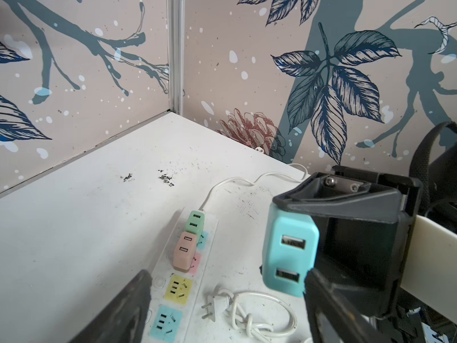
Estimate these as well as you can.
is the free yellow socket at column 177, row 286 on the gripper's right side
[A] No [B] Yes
A
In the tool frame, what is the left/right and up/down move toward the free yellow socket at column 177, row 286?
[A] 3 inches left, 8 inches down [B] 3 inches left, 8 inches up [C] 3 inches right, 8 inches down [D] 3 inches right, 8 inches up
A
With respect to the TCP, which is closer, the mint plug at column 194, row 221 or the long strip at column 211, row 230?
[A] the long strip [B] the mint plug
B
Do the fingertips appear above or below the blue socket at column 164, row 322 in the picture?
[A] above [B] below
A
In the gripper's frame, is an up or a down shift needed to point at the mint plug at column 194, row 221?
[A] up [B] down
B
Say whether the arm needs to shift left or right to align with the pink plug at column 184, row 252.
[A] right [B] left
B
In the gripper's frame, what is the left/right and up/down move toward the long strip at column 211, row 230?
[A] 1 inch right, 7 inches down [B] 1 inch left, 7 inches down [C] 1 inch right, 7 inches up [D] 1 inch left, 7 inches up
B
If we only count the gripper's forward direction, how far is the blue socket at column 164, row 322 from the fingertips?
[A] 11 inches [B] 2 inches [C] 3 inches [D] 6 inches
C
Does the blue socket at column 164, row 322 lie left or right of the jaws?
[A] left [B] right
A
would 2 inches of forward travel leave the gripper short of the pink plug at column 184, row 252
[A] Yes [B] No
A
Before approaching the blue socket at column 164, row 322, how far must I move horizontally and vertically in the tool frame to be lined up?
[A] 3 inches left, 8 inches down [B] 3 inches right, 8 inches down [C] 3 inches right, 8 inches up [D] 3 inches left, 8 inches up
A
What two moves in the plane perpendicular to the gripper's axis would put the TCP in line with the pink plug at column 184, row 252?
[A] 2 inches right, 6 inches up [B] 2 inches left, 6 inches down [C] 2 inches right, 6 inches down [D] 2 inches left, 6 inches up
B
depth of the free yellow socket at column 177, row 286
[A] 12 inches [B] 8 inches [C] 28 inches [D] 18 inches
A
